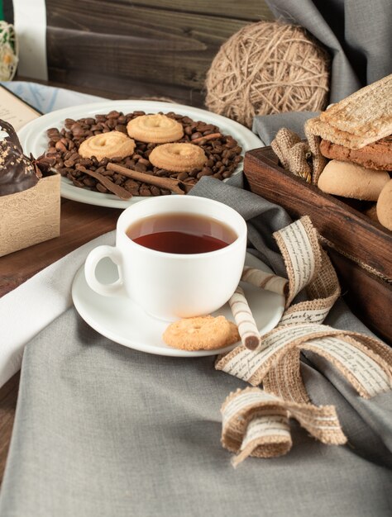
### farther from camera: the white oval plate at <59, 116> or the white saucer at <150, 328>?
The white oval plate.

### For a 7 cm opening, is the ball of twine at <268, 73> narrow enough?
No.

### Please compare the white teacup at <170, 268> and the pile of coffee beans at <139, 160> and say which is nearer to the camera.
The white teacup.

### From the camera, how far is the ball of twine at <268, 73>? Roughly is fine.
About 104 cm.

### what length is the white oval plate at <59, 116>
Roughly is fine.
About 24 cm.

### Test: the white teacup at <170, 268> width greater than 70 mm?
Yes.

